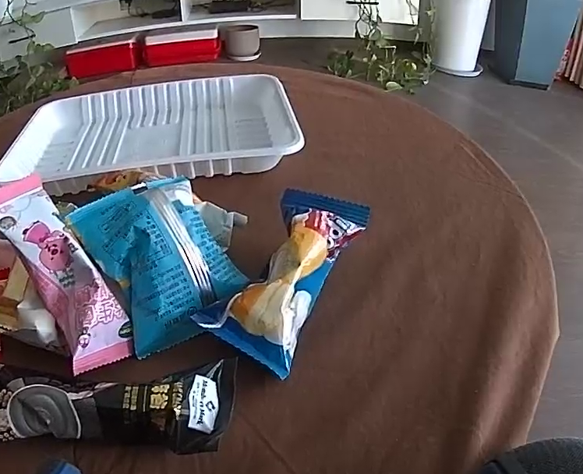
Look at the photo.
Distance of the light blue bag at pixel 164,260 from the lens?
About 9.7 in.
So how far away from us is the pink packet at pixel 63,268 in this picture?
About 9.0 in.
Where along the depth axis is the black packet at pixel 98,405, counting from the camera?
About 7.5 in.
What's the range from the camera to point 570,162?
About 59.1 in.
